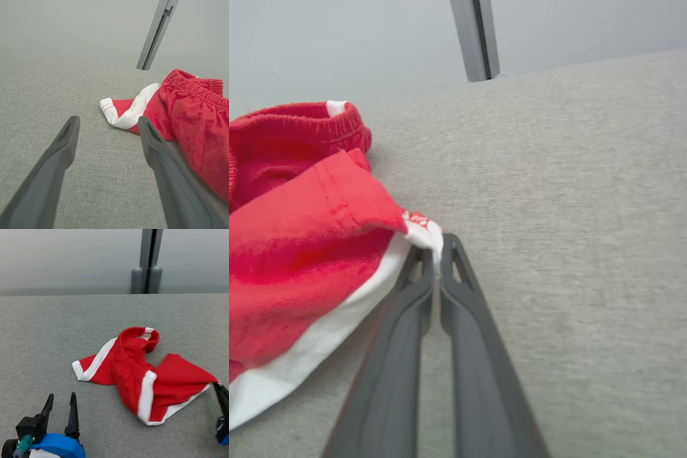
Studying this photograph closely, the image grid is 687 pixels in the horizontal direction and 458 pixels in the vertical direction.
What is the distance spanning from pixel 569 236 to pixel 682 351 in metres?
0.063

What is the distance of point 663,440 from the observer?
99 mm

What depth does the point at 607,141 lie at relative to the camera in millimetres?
198

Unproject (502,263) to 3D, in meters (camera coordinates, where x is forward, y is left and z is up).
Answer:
(0.152, -0.021, -0.017)

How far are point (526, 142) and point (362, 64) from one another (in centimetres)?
53.2

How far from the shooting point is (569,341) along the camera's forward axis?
0.123 metres

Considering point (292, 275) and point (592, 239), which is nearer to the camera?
point (292, 275)

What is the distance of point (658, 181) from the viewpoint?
16.7cm

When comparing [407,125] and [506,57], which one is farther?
[506,57]

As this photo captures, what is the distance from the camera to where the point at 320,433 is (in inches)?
4.77

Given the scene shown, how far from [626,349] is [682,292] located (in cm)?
3.4

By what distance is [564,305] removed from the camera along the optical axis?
0.133 meters

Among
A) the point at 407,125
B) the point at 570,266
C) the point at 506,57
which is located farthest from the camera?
the point at 506,57

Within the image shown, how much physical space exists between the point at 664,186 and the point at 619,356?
0.095 m

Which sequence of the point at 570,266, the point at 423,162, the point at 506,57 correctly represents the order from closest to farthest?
the point at 570,266
the point at 423,162
the point at 506,57

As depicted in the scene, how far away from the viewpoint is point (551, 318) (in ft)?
0.427

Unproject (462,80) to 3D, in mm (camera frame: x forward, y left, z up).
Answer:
(607, -7, 290)

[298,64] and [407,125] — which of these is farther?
[298,64]

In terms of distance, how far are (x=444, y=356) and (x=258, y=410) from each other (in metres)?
0.073

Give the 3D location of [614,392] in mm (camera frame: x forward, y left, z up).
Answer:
(109, -54, -56)

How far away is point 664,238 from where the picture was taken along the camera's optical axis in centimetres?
14.4

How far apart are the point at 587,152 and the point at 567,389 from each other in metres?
0.138

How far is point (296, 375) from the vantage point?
0.117 metres
